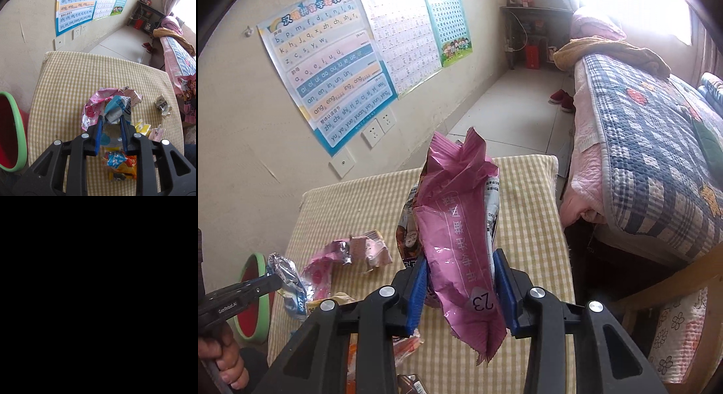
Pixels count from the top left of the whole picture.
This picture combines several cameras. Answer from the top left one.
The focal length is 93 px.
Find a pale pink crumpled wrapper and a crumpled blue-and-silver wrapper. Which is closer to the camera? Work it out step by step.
Pale pink crumpled wrapper: at (133, 94), depth ≈ 24.7 cm
Crumpled blue-and-silver wrapper: at (118, 108), depth ≈ 12.0 cm
Comparison: 12.0 < 24.7
Closer to the camera: crumpled blue-and-silver wrapper
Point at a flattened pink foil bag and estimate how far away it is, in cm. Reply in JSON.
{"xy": [92, 111], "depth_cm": 19.2}
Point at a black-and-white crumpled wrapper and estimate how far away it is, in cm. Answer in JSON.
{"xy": [163, 106], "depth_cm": 28.0}
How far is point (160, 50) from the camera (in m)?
0.916
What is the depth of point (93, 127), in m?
0.093
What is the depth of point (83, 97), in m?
0.238
